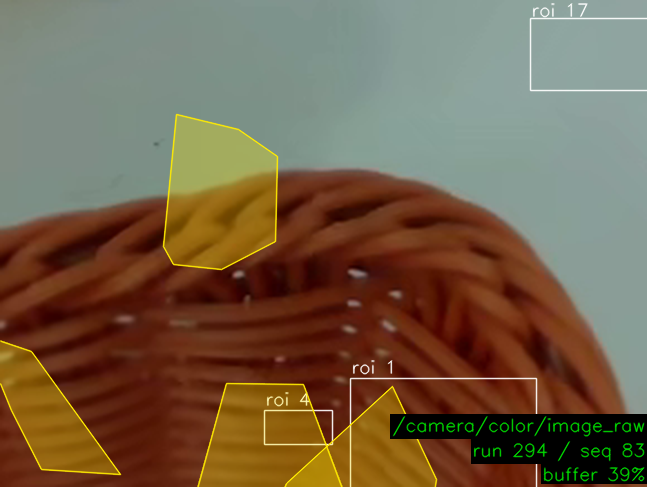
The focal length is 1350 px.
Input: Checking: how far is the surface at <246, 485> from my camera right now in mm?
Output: ~233 mm
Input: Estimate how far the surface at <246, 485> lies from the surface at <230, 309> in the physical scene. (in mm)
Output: ~42 mm
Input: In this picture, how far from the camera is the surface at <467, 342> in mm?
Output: ~205 mm
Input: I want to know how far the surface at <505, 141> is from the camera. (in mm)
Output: ~309 mm
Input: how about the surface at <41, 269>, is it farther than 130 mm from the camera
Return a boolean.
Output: True
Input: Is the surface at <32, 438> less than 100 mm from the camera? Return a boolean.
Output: False
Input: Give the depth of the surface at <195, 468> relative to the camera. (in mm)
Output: ~227 mm
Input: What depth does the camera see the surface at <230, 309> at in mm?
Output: ~205 mm
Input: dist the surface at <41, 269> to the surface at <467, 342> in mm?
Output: ~64 mm
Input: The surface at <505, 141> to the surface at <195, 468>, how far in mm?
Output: ~120 mm
